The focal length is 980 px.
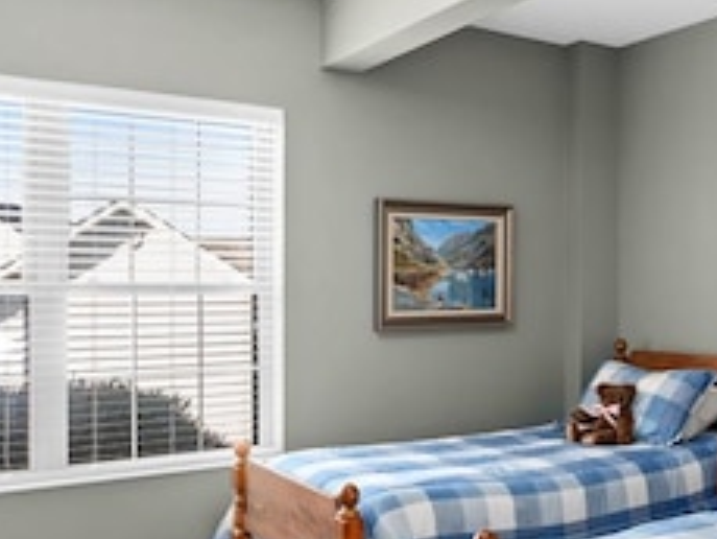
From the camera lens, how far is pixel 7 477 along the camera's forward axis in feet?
13.8

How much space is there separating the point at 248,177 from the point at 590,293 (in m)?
1.92

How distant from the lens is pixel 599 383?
14.8ft

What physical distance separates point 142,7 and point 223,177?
30.8 inches

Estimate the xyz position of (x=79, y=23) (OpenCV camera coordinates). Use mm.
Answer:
(-1100, -1003, 4308)

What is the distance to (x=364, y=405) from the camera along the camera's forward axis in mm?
4818

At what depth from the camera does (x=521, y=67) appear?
5.21m

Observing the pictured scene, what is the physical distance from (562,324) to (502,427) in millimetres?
677

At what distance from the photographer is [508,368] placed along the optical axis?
5.17m

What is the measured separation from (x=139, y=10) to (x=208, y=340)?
144cm

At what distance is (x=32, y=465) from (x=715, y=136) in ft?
11.3

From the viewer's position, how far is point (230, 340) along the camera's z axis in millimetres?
4640

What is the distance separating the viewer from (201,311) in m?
4.57

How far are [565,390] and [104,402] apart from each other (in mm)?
2377

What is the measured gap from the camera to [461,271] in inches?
198

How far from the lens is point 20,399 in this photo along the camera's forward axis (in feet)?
14.0

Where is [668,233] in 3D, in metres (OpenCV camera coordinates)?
(1.65, -0.19, 5.00)

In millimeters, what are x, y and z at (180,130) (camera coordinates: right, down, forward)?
(-745, -606, 4517)
